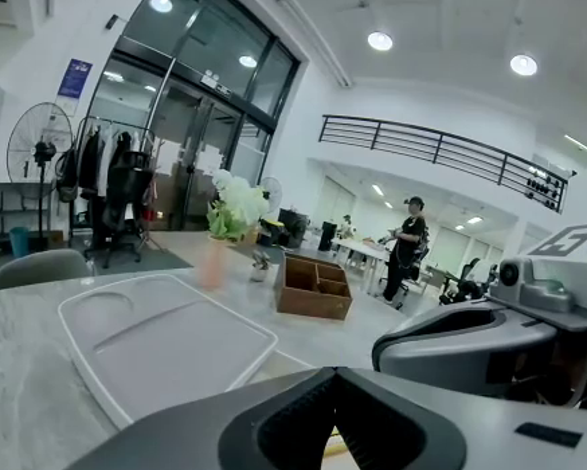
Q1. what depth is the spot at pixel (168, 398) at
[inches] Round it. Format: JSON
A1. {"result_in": 6}

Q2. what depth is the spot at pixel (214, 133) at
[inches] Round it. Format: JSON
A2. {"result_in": 144}

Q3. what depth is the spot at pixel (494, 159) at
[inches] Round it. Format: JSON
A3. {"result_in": 113}

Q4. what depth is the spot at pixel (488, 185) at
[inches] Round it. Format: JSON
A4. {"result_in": 117}

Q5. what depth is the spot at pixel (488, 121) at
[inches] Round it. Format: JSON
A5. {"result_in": 115}

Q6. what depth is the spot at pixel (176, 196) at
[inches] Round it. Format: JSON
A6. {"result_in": 136}

